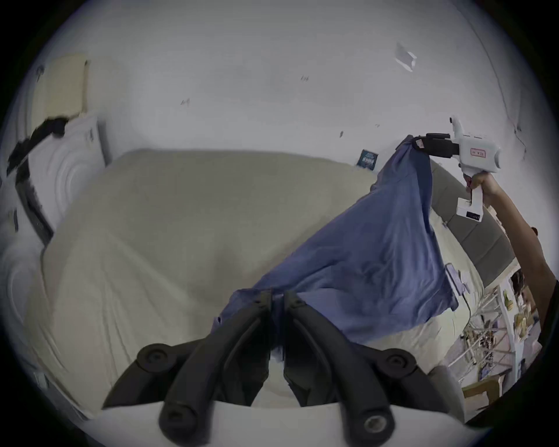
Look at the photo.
Prompt: What depth does the camera see the spot at [275, 87] at (millimetres)? Number only.
Response: 692

Prompt: How far is the spot at [298, 193] from the spot at [319, 167] (millimetres)? Number only.
Response: 356

Prompt: When you look at this photo, can you tell me which of the two, the spot at [352, 146] or the spot at [319, 167], is positioned farther away from the camera that took it?
Response: spot at [352, 146]

